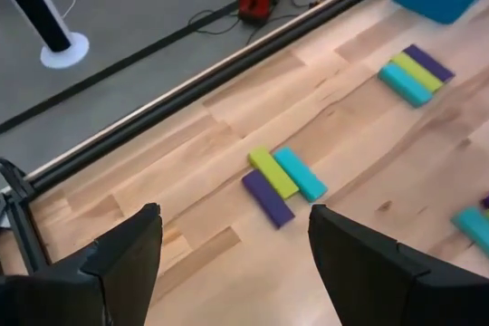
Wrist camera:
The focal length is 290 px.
Working rightmost-first in the camera view, which should be grasped before the other, the cyan block located at (472,222) or the yellow-green block located at (263,161)?
Answer: the cyan block
A person stands opposite the camera, facing it. Is 'reach right from the cyan block located at (472,222)' the right advice for getting the cyan-blue rectangular block located at (312,188)?
Answer: yes
